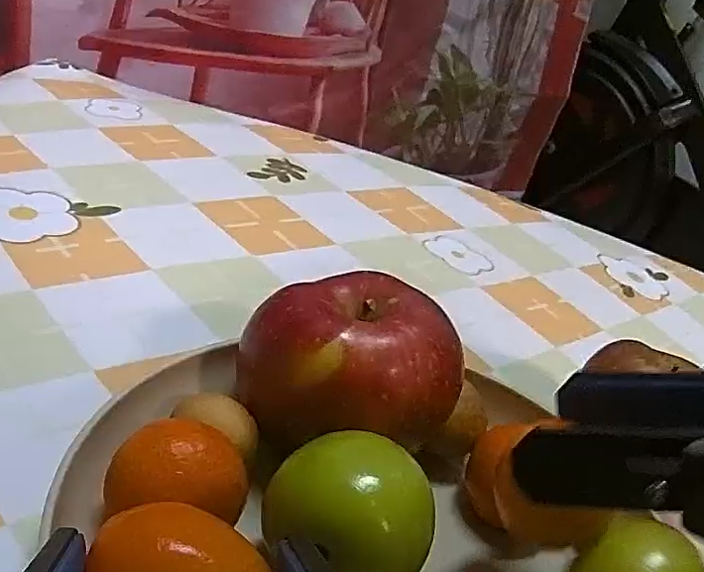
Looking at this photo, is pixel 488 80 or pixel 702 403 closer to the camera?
pixel 702 403

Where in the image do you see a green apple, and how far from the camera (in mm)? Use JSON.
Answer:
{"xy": [349, 507], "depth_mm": 169}

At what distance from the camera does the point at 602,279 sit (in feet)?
1.531

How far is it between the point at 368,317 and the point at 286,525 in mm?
68

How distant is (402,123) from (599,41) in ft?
1.774

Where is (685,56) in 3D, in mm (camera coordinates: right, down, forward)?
(660, -446, 1283)

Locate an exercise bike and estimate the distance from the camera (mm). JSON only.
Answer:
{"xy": [681, 86], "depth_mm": 1298}

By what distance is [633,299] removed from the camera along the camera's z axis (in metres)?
0.455

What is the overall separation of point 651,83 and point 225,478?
1367mm

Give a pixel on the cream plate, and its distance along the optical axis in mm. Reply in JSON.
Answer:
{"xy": [151, 397], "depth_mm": 211}

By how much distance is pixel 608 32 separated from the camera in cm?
138.1

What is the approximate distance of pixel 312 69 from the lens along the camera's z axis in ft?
3.197

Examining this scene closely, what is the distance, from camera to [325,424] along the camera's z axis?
0.665 feet

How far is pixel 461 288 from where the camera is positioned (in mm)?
385

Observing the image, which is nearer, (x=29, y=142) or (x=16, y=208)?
(x=16, y=208)

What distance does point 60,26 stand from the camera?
2.332ft

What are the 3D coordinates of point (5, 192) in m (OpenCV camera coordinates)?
(-0.167, -0.049, 0.335)

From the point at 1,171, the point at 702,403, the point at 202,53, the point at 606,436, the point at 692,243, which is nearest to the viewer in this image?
the point at 606,436

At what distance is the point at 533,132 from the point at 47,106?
1.091 meters

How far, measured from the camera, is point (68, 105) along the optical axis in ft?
1.506

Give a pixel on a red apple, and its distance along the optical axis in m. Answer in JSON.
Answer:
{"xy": [349, 356], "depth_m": 0.201}
